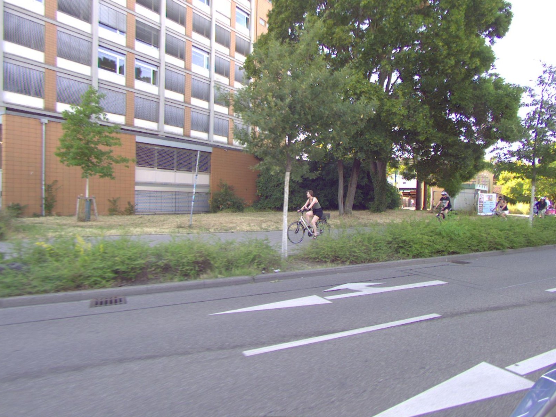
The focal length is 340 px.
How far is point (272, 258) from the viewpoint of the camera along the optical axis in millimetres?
7782

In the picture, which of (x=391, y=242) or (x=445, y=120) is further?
(x=445, y=120)

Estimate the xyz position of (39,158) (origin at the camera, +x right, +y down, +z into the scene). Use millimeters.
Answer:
(-12011, -2426, 17239)

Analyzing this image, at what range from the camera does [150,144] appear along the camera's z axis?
71.7ft

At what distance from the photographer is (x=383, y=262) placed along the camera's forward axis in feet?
27.9

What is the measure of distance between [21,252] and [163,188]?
16.3 m

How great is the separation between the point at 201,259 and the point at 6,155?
15.2 m

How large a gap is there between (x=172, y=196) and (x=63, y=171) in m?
6.68

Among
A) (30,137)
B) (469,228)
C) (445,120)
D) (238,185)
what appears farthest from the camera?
(238,185)

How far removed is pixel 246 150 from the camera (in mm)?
8670

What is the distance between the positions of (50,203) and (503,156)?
69.3ft

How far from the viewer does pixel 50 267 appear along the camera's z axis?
19.3 ft

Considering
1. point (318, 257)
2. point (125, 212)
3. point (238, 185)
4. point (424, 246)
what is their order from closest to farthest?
point (318, 257) < point (424, 246) < point (125, 212) < point (238, 185)

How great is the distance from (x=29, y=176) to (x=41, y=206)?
4.99 feet

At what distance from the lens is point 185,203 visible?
2394 cm

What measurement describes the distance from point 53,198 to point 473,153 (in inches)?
903

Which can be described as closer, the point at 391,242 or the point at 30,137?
the point at 391,242

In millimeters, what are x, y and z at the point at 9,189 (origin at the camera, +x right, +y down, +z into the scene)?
(-12824, -882, 16400)

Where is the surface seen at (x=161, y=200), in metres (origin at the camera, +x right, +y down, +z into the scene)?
(-7.64, -0.48, 22.51)

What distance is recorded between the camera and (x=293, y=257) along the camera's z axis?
8844 millimetres

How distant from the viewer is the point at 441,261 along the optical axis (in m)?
9.23

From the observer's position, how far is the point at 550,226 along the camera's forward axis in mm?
13854

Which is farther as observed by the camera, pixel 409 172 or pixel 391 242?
pixel 409 172
